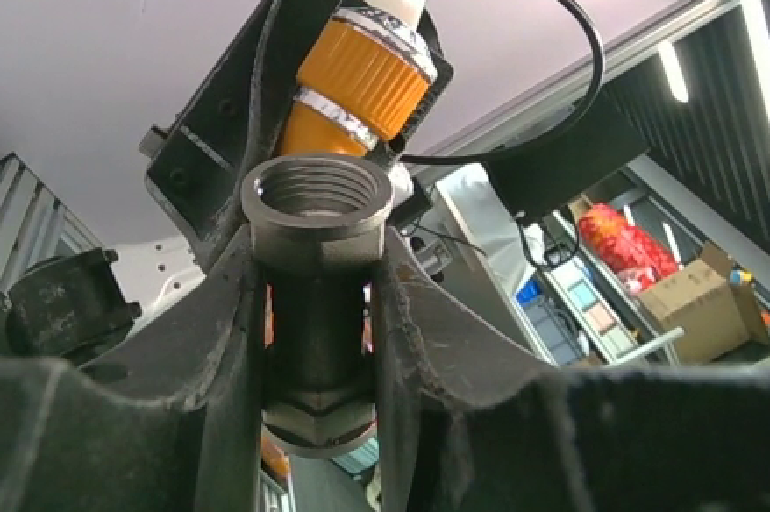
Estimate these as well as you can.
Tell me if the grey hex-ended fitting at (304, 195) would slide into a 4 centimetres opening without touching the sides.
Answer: yes
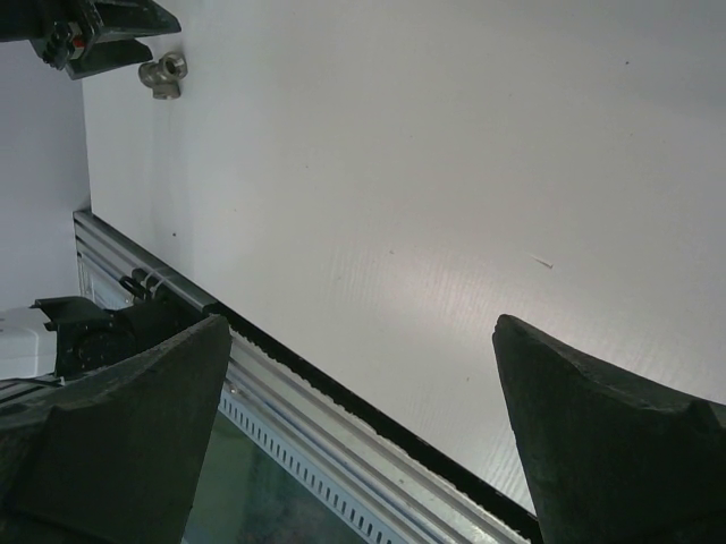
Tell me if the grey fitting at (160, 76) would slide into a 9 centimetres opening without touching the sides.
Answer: yes
